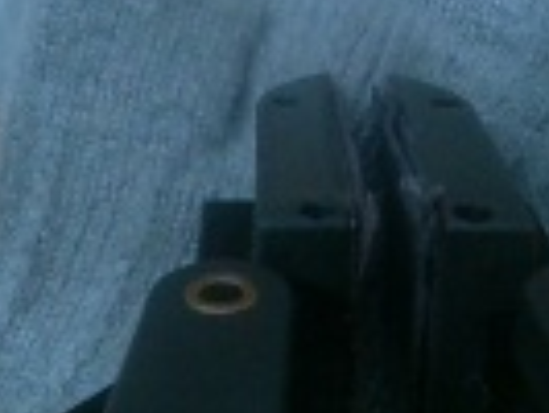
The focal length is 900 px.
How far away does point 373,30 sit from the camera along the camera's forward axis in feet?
0.349

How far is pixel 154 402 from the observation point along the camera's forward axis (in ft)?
0.190

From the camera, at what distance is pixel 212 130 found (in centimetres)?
10.6

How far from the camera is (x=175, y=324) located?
6.4 cm

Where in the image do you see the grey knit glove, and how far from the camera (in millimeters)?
(546, 10), 98 millimeters

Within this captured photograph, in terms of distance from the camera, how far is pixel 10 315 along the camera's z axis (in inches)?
4.95

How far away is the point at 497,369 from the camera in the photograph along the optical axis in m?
0.076

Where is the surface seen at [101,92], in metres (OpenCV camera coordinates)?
(-0.021, -0.014, 0.110)

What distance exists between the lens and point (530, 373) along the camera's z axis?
0.223 feet

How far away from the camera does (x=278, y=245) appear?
7.3 cm

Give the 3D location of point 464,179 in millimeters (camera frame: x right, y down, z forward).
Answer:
(16, -2, 78)
